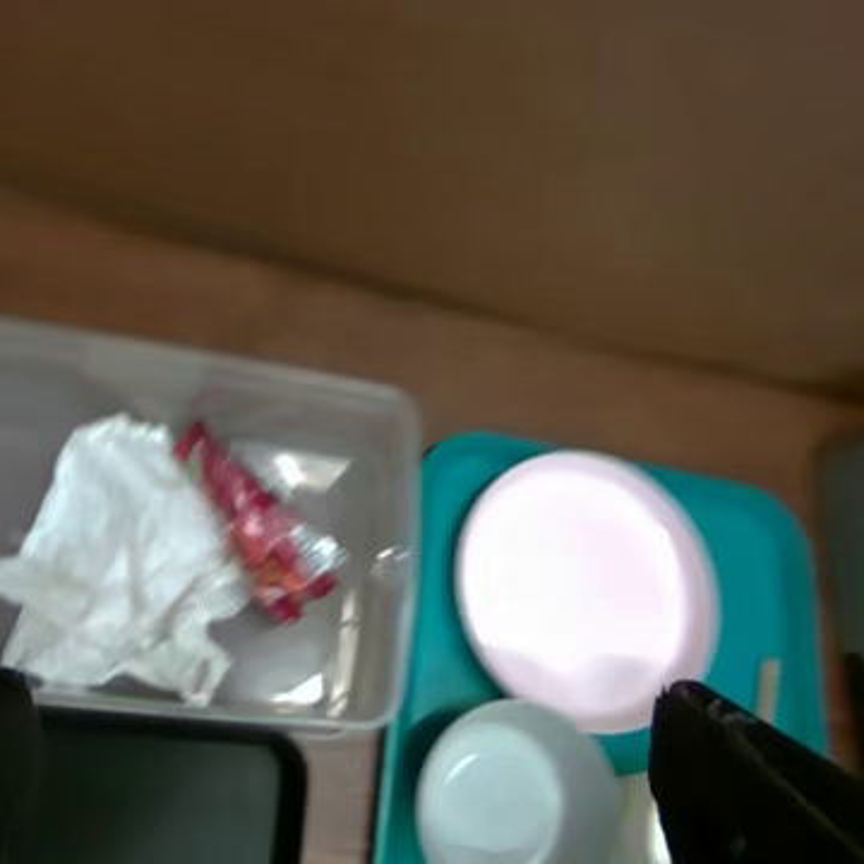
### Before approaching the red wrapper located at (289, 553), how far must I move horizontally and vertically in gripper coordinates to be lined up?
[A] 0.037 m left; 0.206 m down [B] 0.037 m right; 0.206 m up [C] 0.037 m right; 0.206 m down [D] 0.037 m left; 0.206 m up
A

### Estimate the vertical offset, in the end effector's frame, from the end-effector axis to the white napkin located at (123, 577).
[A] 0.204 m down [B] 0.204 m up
A

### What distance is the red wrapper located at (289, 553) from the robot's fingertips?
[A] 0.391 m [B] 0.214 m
A

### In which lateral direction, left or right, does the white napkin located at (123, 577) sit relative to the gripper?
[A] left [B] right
A

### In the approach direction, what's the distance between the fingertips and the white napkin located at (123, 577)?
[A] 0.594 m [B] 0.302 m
B

